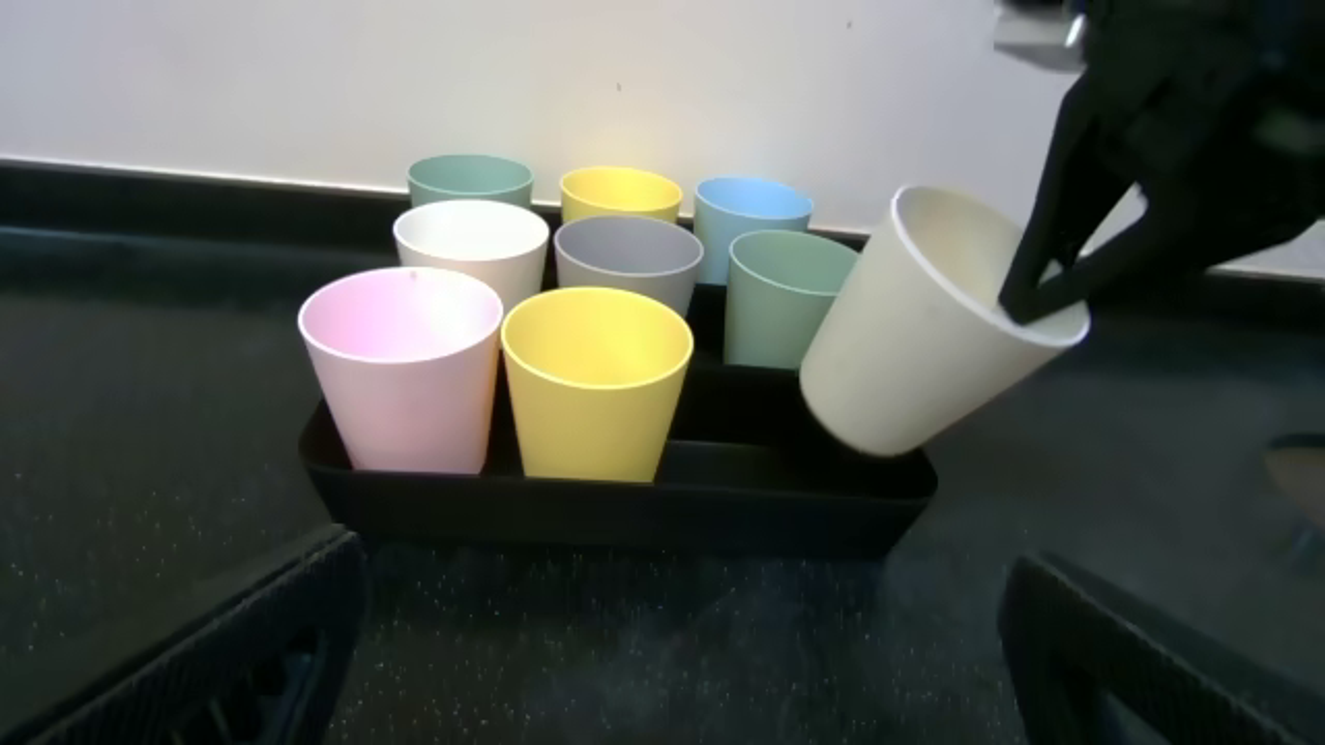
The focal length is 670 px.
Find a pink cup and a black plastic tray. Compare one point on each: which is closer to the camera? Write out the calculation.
Pink cup: pixel (398, 323), depth: about 30.3 cm
Black plastic tray: pixel (767, 454), depth: about 36.3 cm
Depths: 30.3 < 36.3
Answer: pink cup
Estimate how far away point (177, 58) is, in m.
0.453
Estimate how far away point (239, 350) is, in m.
0.398
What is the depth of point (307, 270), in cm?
49.9
